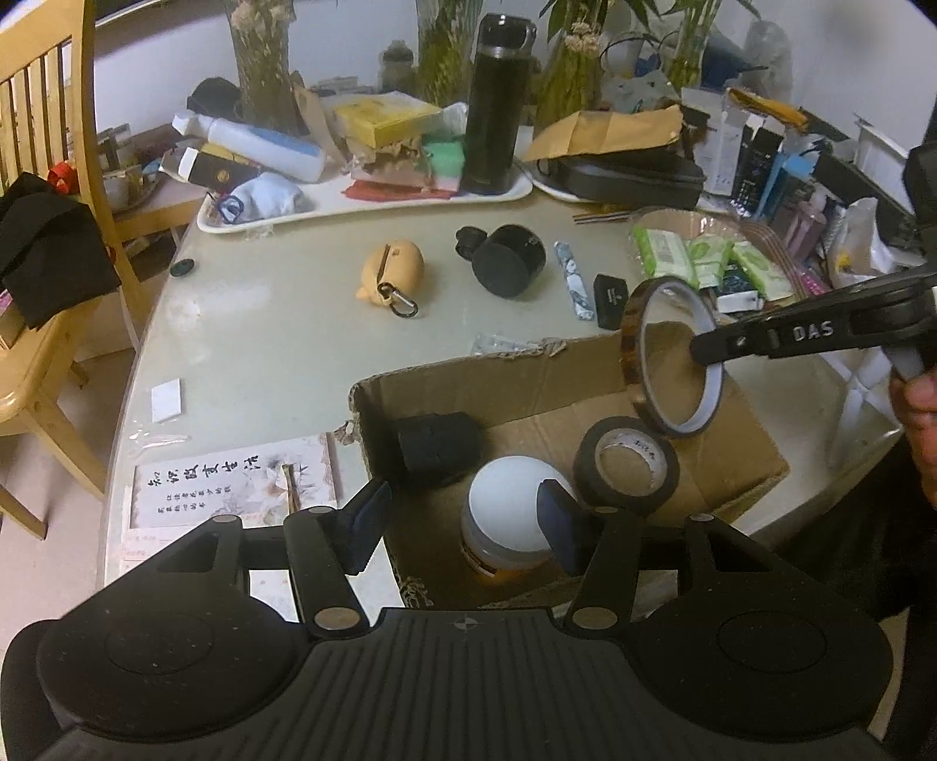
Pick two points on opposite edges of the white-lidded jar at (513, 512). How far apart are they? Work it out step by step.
Actual size ≈ 6.1 cm
Endpoints: (492, 572), (533, 457)
Size in the image = √((533 - 492)² + (572 - 457)²) = 122 px
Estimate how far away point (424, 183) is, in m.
0.48
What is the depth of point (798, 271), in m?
0.46
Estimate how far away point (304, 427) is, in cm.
29.4
